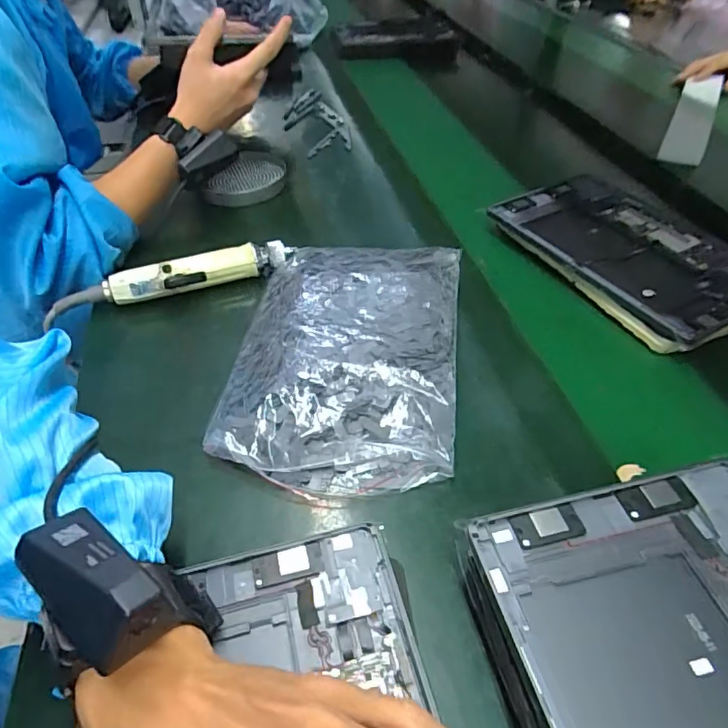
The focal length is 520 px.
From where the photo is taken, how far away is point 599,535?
0.933 ft

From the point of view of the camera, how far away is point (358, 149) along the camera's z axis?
30.53 inches

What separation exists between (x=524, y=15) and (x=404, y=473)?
1769 mm

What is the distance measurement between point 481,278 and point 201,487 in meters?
0.357

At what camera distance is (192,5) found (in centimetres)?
104.7

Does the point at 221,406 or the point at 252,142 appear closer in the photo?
the point at 221,406

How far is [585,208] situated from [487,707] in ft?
1.725

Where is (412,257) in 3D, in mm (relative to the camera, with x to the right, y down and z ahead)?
(48, -107, 523)

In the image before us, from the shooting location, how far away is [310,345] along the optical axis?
0.430m

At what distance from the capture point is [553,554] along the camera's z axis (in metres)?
0.277

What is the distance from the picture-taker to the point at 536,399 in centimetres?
42.0

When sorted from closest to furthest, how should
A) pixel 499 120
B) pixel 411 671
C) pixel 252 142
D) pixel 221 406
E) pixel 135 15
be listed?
pixel 411 671
pixel 221 406
pixel 252 142
pixel 499 120
pixel 135 15

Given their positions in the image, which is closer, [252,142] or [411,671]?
[411,671]

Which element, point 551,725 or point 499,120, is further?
point 499,120

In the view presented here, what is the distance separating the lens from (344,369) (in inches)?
16.16

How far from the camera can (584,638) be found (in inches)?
9.94

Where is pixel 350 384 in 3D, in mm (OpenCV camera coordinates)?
(-11, 16, 404)

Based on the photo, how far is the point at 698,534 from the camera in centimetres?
28.3

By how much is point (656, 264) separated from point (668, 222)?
8.9 centimetres

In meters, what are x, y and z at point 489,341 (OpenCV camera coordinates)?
(0.117, -0.021, 0.491)

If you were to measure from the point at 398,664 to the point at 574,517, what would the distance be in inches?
4.84

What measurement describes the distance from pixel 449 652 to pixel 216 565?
14.2cm

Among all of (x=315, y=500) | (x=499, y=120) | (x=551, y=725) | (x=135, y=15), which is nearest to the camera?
(x=551, y=725)
